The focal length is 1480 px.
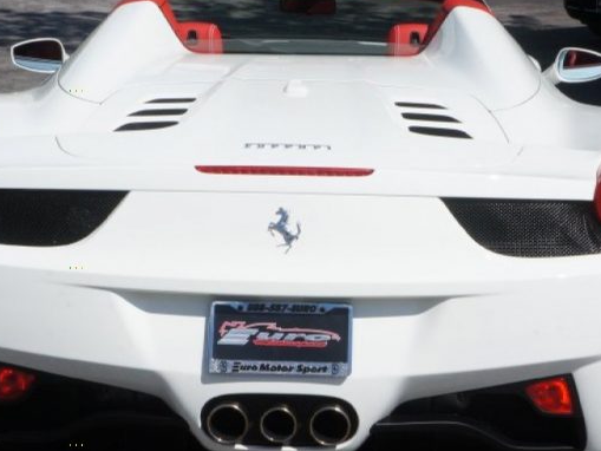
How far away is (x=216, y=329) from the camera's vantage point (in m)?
3.46

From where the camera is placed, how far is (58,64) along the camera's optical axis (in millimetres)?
5286

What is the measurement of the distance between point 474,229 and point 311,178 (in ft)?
1.35

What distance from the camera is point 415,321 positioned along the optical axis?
3.47m

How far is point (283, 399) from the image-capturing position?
3.52 meters

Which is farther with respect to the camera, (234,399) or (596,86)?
(596,86)

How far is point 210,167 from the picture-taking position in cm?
355

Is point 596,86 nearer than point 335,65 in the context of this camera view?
No

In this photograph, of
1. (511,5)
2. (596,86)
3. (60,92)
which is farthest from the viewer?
(511,5)

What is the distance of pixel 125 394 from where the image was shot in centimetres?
361

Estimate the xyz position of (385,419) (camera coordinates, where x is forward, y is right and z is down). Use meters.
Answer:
(3.55, 0.20, 0.46)

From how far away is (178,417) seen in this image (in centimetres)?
356

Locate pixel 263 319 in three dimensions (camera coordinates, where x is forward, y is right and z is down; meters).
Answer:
(3.46, -0.09, 0.22)

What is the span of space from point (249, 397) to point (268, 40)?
2.08 m

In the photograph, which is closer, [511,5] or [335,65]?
[335,65]

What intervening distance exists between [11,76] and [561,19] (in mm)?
6417

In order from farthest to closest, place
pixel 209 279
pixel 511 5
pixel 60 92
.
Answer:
pixel 511 5 > pixel 60 92 > pixel 209 279

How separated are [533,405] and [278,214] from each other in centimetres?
79

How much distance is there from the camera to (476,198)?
3539 millimetres

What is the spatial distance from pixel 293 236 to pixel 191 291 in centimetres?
27

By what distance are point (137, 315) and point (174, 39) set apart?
1659 mm

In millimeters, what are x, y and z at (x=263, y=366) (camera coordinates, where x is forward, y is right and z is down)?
(3481, -86, 331)

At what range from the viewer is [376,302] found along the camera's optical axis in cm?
346
